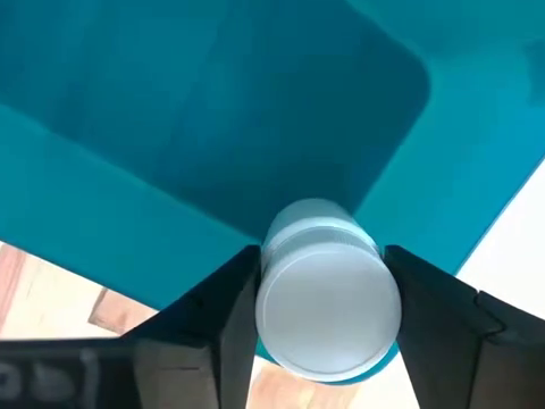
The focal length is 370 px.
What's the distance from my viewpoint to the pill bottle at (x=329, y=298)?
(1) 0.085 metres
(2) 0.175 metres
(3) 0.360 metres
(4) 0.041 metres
1
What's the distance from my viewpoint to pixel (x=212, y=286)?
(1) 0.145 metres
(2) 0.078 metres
2
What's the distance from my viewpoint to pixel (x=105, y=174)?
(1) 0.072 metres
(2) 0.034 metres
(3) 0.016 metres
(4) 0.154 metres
4
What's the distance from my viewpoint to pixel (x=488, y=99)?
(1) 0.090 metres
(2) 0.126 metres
2
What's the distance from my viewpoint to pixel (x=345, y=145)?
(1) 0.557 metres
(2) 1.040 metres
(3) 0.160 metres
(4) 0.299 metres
3
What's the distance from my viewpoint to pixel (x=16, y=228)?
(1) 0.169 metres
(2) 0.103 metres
2
